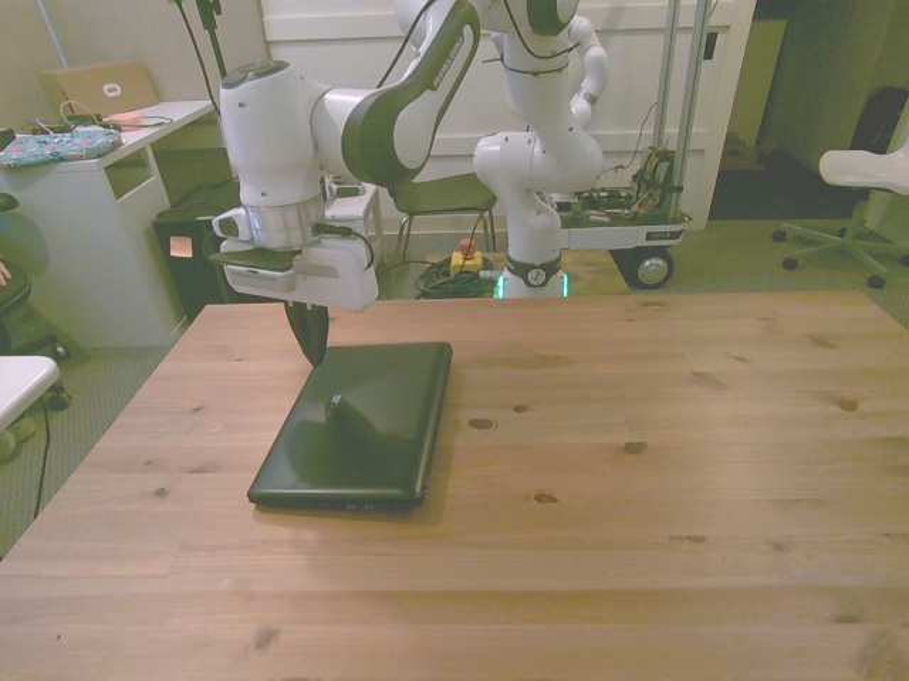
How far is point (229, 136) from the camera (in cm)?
56.0
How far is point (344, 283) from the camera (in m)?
0.63
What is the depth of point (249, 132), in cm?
54.6
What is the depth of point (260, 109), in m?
0.54
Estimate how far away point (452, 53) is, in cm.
62.0
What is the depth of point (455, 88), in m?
0.64
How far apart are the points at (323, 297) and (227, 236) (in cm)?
12.8
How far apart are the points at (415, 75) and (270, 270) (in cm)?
27.5
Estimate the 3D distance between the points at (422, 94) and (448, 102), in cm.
5.1
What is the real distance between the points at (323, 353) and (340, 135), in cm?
28.4
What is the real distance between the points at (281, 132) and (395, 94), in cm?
12.0
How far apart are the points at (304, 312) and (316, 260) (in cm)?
8.6
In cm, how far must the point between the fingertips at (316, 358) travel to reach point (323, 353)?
1.2
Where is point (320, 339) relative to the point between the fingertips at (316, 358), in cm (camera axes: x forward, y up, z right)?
-2.2, 2.4, 1.1
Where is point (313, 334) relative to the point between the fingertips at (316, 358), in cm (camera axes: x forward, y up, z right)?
-3.8, 3.2, 0.6
